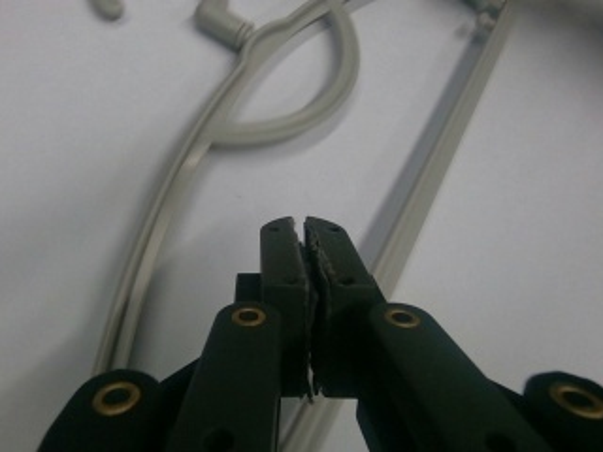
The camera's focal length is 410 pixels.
[request] camera to the surface at (556, 403) distance pls
a: 29 mm
b: 59 mm
c: 20 mm
d: 41 mm
[reply] b
[request] camera to the surface at (419, 177) distance pls
a: 284 mm
b: 202 mm
[reply] b
[request] camera to the surface at (409, 151) distance pls
a: 127 mm
b: 208 mm
[reply] b
